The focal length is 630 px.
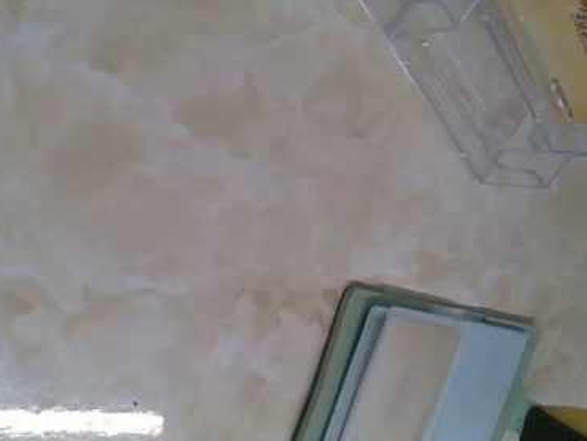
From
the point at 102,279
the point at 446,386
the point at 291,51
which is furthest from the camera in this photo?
the point at 446,386

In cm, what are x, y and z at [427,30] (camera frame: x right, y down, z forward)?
(5.4, -7.8, 26.4)

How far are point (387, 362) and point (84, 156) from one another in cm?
16.9

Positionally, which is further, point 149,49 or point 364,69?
point 364,69

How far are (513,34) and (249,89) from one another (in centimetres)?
11.5

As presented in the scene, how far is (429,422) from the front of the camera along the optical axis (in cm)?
32.2

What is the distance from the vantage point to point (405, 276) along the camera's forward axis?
298 millimetres

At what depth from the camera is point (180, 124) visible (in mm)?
204

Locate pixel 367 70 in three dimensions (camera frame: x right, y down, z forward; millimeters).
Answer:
(28, -59, 250)

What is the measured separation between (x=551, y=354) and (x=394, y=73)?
9.07 inches

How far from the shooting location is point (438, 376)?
31.7cm

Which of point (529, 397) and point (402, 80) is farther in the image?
point (529, 397)

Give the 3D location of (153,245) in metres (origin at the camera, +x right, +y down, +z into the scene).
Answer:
(-0.048, 0.008, 0.210)

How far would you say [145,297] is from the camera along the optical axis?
21.4 centimetres

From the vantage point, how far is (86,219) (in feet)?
0.63

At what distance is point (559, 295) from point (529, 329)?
0.116 feet

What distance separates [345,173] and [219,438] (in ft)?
0.39

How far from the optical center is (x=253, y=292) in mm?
243

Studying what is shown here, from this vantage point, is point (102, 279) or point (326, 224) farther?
point (326, 224)

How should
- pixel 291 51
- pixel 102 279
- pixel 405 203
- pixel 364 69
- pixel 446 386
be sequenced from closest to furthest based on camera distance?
pixel 102 279, pixel 291 51, pixel 364 69, pixel 405 203, pixel 446 386

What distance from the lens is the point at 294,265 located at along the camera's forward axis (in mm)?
253

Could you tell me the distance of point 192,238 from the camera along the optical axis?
0.22 metres

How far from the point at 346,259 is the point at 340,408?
0.220ft
